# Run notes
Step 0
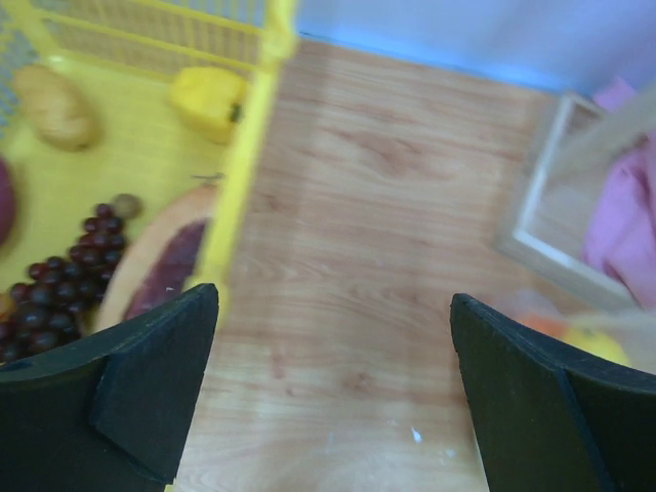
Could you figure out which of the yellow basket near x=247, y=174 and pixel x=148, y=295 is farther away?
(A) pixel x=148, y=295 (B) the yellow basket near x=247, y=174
A
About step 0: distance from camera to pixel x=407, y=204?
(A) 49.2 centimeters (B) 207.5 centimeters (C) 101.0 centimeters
A
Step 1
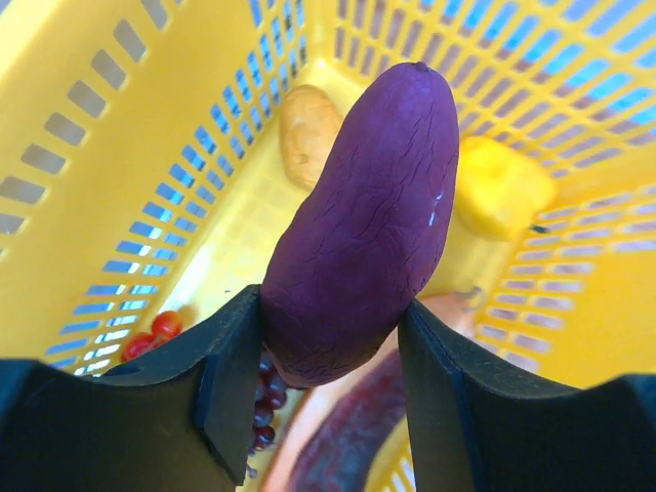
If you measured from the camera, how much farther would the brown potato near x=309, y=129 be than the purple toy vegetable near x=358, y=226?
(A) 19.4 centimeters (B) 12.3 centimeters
A
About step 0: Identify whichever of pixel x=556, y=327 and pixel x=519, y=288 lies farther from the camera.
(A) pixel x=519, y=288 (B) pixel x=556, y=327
A
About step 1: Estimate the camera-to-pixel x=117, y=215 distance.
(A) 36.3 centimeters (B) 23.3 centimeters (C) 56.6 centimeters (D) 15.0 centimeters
B
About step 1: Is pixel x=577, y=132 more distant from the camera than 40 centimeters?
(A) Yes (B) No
B
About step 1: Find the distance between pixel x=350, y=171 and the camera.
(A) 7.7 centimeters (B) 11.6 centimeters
B
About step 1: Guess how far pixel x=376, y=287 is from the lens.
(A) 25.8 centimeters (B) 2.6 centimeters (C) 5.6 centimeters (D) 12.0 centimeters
D
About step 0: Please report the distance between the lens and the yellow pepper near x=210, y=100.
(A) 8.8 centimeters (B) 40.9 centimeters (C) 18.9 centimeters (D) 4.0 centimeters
B
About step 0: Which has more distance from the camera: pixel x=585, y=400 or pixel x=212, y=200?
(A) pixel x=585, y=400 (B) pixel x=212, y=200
B
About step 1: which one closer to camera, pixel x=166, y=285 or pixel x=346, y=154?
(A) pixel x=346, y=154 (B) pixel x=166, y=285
A
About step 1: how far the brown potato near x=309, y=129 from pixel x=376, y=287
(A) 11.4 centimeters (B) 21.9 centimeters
B
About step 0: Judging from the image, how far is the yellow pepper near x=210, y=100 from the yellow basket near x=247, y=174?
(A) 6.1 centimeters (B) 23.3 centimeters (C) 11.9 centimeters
B
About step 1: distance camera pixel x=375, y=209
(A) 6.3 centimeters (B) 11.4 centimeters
B
